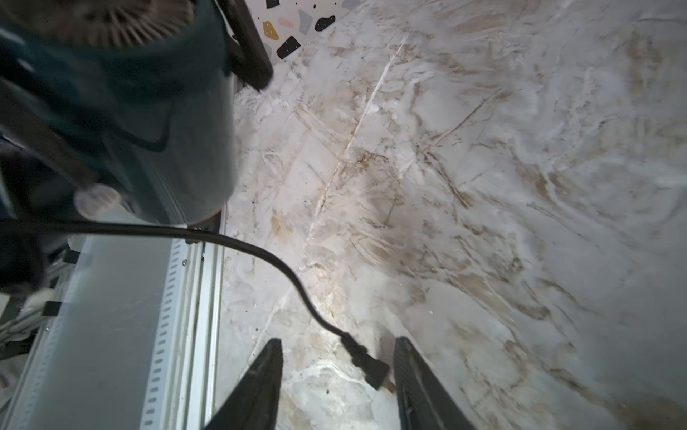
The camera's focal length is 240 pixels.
- Calculate the end-effector-frame translation, excluding approach, that aligns the gripper with the pale fan grille @ (96, 23). Round it. Answer in a sentence.
- Move the gripper 7 cm left and 10 cm up.
- relative position of the black plug @ (375, 369) wrt fingertips in gripper coords
Round it. Answer in a sentence.
- Move the gripper 3 cm right, 13 cm down and 7 cm forward.
- How much does the wrist need to advance for the fingertips to be even with the pale fan grille @ (96, 23)? Round it. Tell me briefly.
- Looks like 2 cm.
